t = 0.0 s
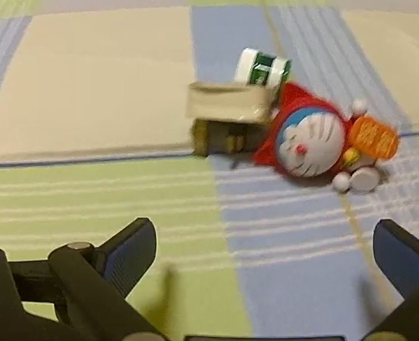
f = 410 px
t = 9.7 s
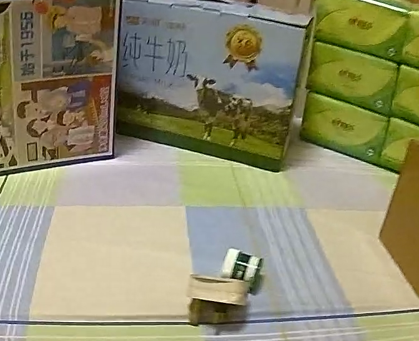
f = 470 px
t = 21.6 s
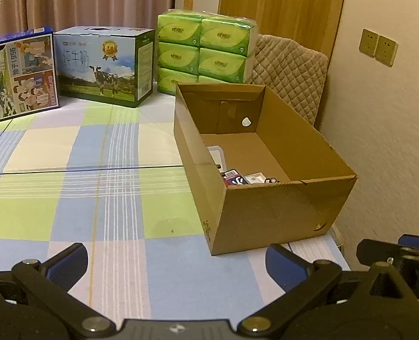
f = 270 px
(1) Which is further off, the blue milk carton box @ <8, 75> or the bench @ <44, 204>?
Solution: The blue milk carton box.
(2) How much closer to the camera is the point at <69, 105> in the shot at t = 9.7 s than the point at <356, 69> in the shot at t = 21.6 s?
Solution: 33.6 centimetres.
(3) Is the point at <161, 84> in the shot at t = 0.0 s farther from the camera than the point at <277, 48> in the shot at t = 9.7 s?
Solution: Nope.
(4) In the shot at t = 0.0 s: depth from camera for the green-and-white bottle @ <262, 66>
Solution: 25.9 centimetres.
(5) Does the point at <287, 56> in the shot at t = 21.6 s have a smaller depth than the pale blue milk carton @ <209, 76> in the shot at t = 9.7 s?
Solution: Nope.
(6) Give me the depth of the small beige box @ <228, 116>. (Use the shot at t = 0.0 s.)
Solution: 22.3 centimetres.
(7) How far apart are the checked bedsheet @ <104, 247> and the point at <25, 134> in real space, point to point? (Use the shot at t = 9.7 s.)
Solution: 18.8 centimetres.
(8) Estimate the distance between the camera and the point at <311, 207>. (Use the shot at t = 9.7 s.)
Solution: 56.8 centimetres.
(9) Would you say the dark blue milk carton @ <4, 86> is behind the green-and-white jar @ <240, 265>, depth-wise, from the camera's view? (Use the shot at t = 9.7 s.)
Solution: Yep.
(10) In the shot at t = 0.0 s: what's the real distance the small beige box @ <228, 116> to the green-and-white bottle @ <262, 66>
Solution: 5.7 centimetres.
